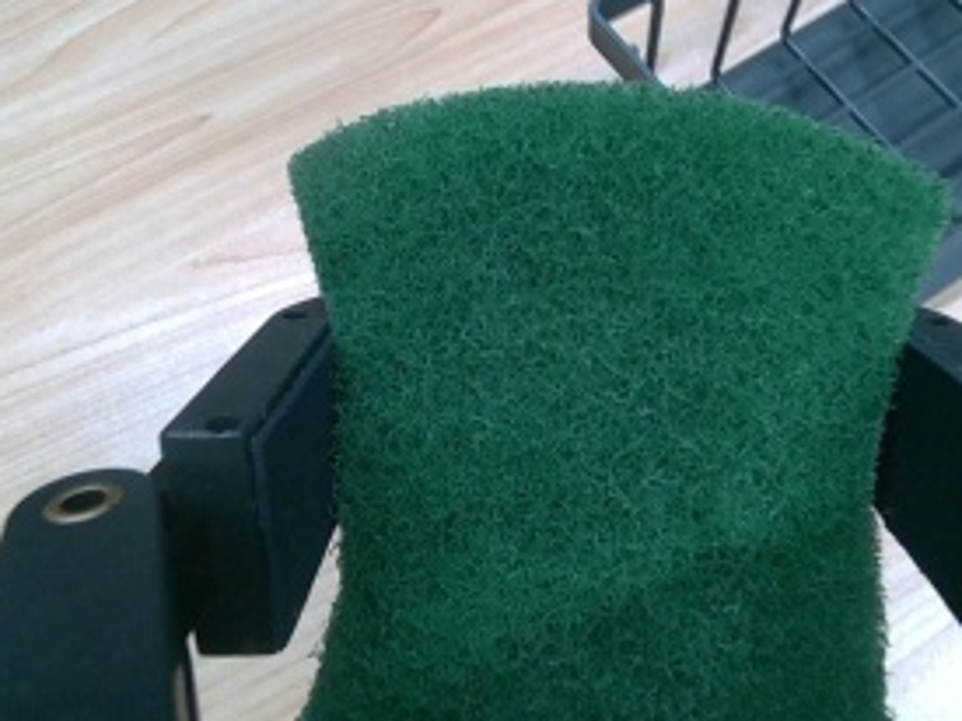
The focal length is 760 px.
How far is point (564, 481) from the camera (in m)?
0.077
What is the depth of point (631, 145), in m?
0.074
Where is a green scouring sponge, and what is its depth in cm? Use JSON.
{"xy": [620, 257], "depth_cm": 7.5}
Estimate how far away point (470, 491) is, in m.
0.078
